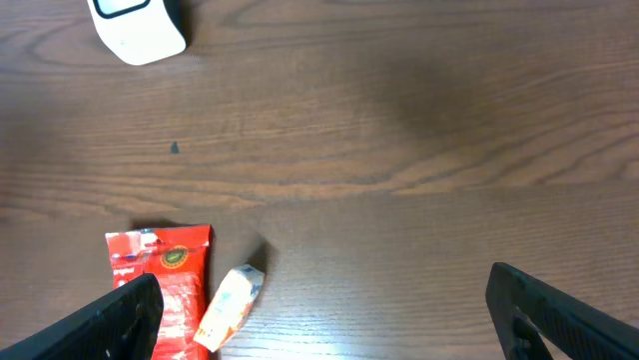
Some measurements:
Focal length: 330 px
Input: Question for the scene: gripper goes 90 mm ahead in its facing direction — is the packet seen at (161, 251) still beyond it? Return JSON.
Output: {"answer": true}
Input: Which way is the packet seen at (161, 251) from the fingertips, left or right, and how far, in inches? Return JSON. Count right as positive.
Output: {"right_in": -6.6}
